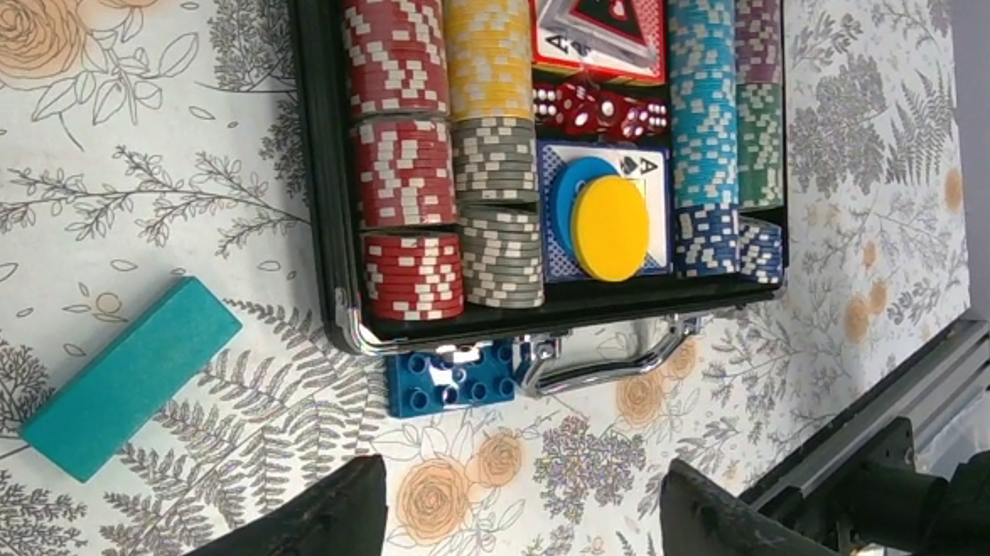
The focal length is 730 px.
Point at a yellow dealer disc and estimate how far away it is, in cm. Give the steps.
Position in the image: (611, 213)
Endpoints: (610, 177), (610, 280)
Apparent size = 280 - 177 = 103 px
Real size ~ 4.8 cm
Depth = focal length * real size / apparent size = 730 * 4.8 / 103 = 34.0 cm
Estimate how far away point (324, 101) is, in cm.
26.3
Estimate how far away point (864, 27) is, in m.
0.559
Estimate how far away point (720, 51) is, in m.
0.374
